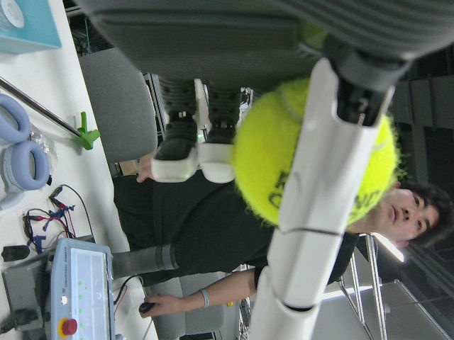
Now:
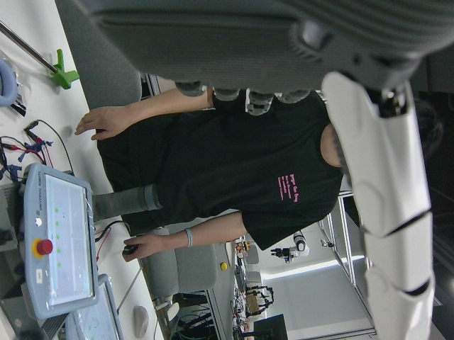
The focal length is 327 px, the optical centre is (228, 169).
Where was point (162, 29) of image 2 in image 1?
on the gripper
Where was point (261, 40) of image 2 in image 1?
on the gripper
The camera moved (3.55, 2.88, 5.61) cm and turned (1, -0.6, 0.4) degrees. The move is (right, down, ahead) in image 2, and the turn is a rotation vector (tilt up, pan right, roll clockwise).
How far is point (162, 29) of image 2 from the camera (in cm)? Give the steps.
In image 1: it moves with the camera, so can't triangulate
Depth by eye ~ 7.3 cm
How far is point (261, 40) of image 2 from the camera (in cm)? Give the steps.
In image 1: it moves with the camera, so can't triangulate
Depth by eye ~ 7.2 cm
